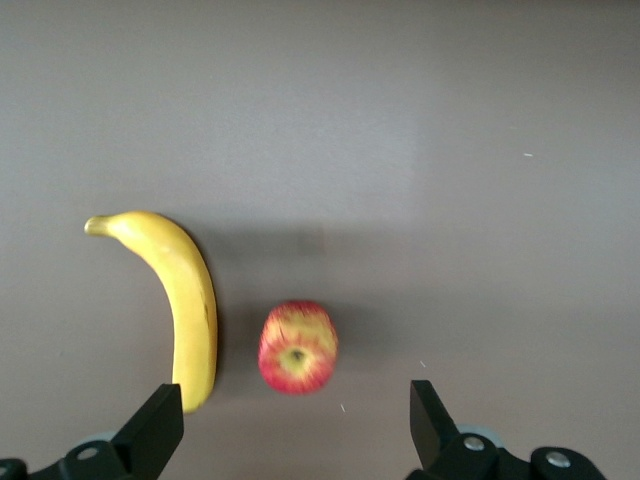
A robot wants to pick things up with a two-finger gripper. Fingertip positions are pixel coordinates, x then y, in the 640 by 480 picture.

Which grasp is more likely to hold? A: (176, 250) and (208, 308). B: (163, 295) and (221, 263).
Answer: B

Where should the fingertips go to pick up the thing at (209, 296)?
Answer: [[166, 304], [223, 273]]

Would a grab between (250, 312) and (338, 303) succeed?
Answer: No

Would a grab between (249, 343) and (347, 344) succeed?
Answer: Yes

